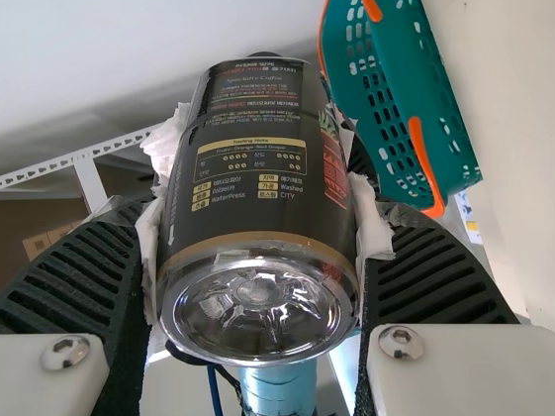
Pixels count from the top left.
Is the camera more than 3 m away from the surface at (45, 206)? Write 1 for yes and 0 for no. 0
Is the camera more than 1.6 m away from the surface at (158, 28)? Write 1 for yes and 0 for no. 0
Is the camera more than 2 m away from the surface at (58, 56)? Write 1 for yes and 0 for no. 0
Is the camera more than 0.77 m away from the surface at (118, 148)? Write 1 for yes and 0 for no. 1
Is the camera more than 0.15 m away from the surface at (228, 292)? Write 1 for yes and 0 for no. 0
Is the camera more than 0.7 m away from the surface at (519, 22)? Write 1 for yes and 0 for no. 0
